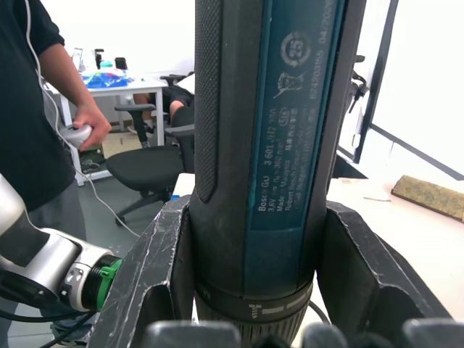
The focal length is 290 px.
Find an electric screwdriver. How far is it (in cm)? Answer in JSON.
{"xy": [268, 63], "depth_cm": 5.5}
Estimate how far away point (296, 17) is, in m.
0.05
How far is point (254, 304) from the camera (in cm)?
7.5
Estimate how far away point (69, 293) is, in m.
0.28
